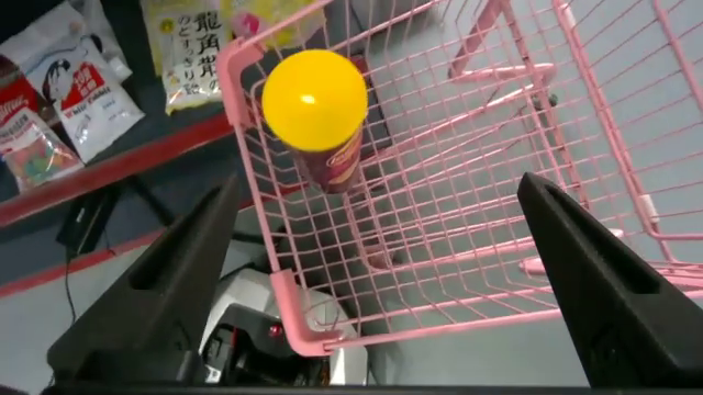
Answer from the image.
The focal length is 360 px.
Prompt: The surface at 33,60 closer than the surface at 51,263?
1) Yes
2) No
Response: 1) Yes

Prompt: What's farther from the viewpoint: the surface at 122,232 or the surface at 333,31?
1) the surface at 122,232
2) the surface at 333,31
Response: 1) the surface at 122,232

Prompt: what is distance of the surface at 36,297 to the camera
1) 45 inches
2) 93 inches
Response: 1) 45 inches

